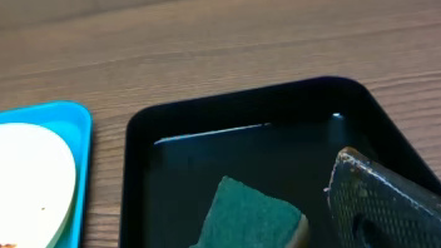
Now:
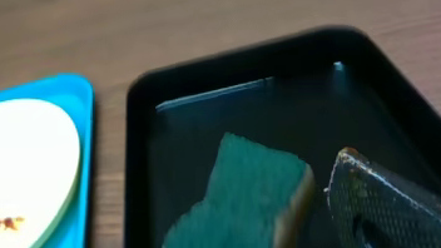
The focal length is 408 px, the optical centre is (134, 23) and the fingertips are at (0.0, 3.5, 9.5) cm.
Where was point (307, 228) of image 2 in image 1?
out of view
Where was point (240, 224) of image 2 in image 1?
out of view
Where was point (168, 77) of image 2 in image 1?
[169, 113]
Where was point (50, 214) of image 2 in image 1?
[42, 243]
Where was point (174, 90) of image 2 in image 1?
[174, 127]
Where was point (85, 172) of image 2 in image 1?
[80, 202]
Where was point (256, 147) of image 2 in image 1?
[253, 192]
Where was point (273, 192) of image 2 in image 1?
[268, 239]
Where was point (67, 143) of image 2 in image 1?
[62, 172]
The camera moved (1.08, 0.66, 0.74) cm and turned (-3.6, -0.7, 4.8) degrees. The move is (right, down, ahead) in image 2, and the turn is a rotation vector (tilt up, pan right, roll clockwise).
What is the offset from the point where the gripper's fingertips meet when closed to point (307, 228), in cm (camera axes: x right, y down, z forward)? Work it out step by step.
Same point in image 1: out of view, so can't triangulate
Depth by eye ≈ 23.3 cm
Right of the camera ≈ 10.0 cm
Down from the camera ≈ 11.9 cm
Offset = (right, down, depth) - fingertips = (10.0, 11.9, 23.3) - (0.0, 3.5, 9.5) = (10.0, 8.4, 13.8) cm
If I closed now, would that point be between the fingertips? no
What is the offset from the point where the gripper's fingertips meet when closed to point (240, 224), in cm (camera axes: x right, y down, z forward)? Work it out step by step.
Same point in image 1: out of view, so can't triangulate
Depth by eye ≈ 22.1 cm
Right of the camera = (x - centre x) · depth / focal length = (240 - 134) · 22.1 / 408 = 5.7 cm
Down from the camera = (y - centre y) · depth / focal length = (224 - 23) · 22.1 / 408 = 10.9 cm
Offset = (right, down, depth) - fingertips = (5.7, 10.9, 22.1) - (0.0, 3.5, 9.5) = (5.7, 7.4, 12.6) cm
If I closed now, would that point be between the fingertips? no
